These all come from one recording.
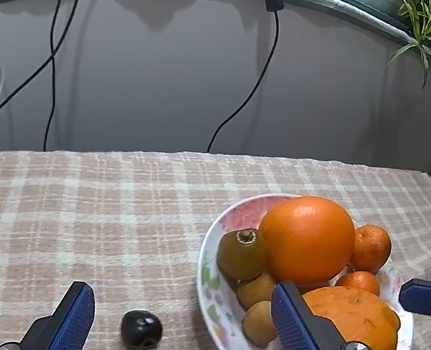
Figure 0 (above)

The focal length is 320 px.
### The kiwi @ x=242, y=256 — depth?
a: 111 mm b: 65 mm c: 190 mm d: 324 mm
c

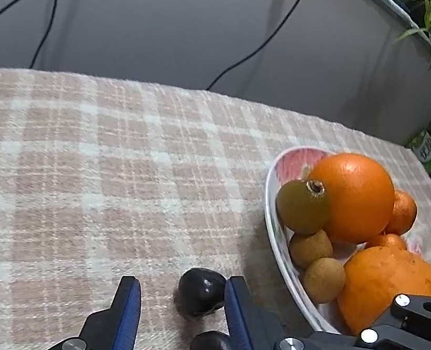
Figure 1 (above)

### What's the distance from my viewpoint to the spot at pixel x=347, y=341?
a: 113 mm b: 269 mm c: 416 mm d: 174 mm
a

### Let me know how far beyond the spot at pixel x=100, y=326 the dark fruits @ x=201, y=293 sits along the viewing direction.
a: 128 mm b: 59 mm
b

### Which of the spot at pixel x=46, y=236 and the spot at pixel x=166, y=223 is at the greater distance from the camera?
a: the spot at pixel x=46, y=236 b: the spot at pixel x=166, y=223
b

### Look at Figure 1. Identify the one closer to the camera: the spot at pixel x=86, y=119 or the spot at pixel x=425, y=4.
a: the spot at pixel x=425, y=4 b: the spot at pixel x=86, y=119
b

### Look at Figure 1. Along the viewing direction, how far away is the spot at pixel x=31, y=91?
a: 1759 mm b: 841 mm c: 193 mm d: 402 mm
c

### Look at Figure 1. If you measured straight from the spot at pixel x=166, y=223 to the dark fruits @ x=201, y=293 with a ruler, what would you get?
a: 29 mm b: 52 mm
b

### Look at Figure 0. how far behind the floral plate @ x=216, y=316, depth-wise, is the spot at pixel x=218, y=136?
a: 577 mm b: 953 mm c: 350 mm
c

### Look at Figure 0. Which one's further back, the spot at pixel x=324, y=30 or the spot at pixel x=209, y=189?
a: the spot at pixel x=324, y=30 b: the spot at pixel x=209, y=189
a

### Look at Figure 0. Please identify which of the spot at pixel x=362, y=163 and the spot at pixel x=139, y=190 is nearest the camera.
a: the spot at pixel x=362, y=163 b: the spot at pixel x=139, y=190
b

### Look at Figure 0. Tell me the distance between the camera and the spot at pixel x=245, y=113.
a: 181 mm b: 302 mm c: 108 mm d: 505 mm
d

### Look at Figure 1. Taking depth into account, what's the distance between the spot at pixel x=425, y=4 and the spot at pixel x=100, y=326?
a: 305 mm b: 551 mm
b

